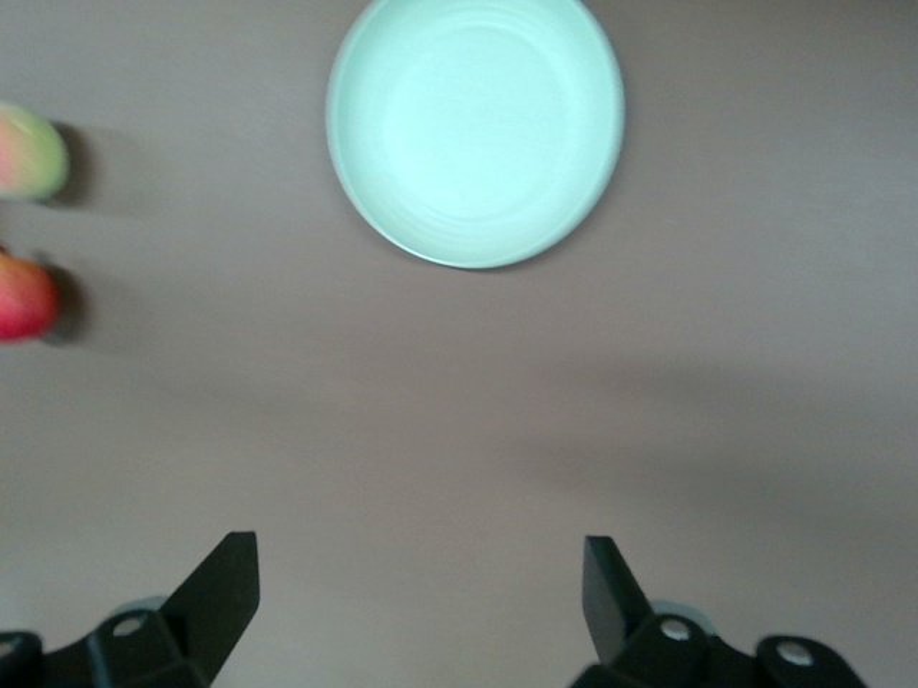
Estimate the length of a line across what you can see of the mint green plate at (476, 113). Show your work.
Actual span ≈ 23.3 cm
Edge pixels: (327, 134), (621, 134)
Apparent span = 621 − 327 = 294 px
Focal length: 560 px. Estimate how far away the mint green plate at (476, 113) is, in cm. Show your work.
Depth = focal length × actual span ÷ apparent span = 560 × 23.3 ÷ 294 = 44.4 cm
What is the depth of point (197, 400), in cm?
53.4
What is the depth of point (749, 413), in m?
0.47
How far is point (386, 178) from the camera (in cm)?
46.5
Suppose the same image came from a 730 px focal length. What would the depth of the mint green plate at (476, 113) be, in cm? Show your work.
Depth = focal length × actual span ÷ apparent span = 730 × 23.3 ÷ 294 = 57.9 cm
